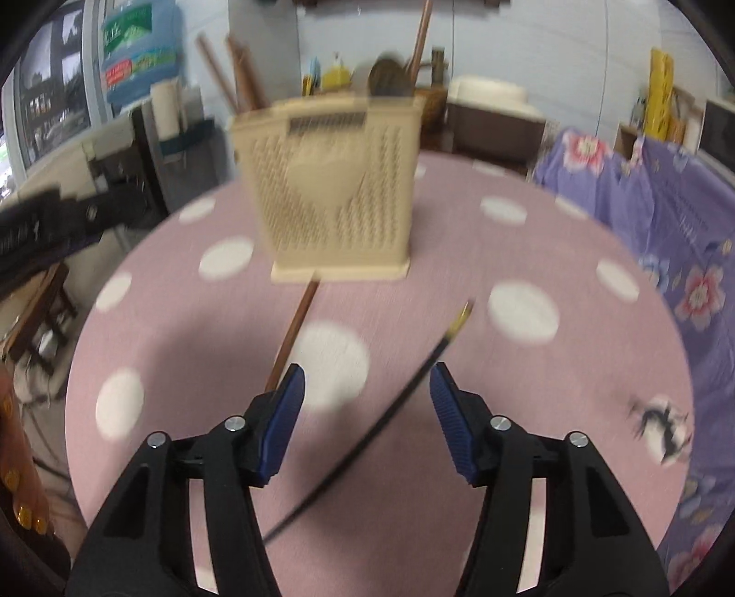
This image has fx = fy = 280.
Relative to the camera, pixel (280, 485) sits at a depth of 13.5 centimeters.
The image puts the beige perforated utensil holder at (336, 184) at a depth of 19.8 centimeters.
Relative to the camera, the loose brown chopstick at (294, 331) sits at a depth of 21.8 centimeters.
